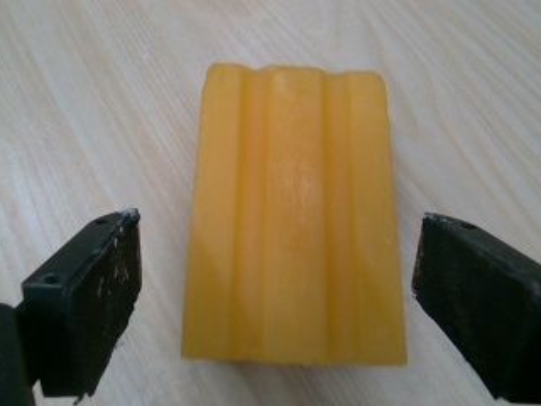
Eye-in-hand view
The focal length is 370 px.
The spot at pixel (240, 176) and the orange block at (295, 217) are 2.4 centimeters apart.
Comparing the spot at pixel (202, 310) with the spot at pixel (181, 266), the nearer to the camera is the spot at pixel (202, 310).
Depth-wise, of the spot at pixel (178, 22) and the orange block at (295, 217), the nearer is the orange block at (295, 217).
The camera sees the spot at pixel (240, 176) at a depth of 12.9 centimeters.
The distance between the lens and the spot at pixel (235, 154) is 13.0 centimeters.
In camera coordinates, the spot at pixel (12, 288) has a depth of 14.1 centimeters.
Looking through the camera, the spot at pixel (198, 166) is about 12.9 centimeters away.
The segment joining the spot at pixel (235, 154) and the spot at pixel (198, 166) has a length of 1.4 centimeters.
